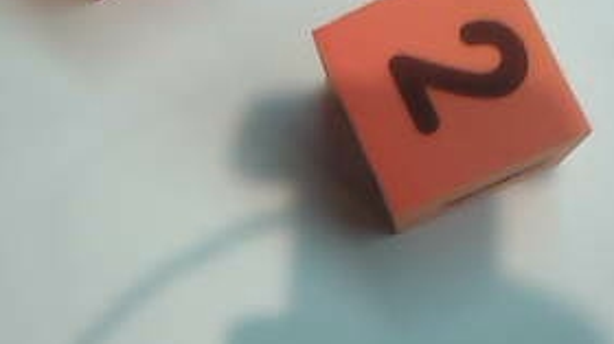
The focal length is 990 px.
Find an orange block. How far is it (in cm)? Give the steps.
Position in the image: (446, 79)
Edge pixels: (356, 130), (546, 44)
Apparent size = √((546 − 356)² + (130 − 44)²) = 209 px
Real size ≈ 5.0 cm
Distance from the camera = focal length × real size ÷ apparent size = 990 × 5.0 ÷ 209 = 23.7 cm
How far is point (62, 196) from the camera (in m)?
0.297
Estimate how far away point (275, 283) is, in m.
0.286
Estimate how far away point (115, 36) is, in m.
0.304
